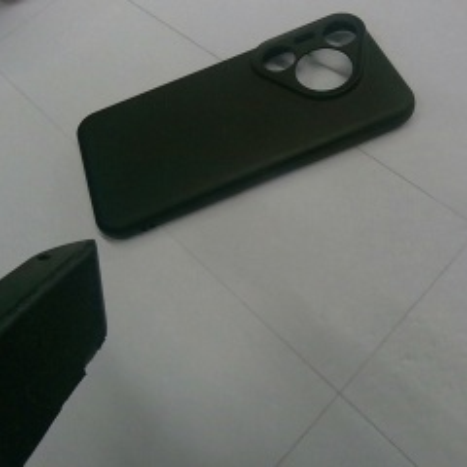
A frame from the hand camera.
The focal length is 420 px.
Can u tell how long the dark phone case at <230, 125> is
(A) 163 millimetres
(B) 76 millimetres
A

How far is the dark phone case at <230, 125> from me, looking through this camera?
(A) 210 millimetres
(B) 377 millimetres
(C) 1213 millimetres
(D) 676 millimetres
A

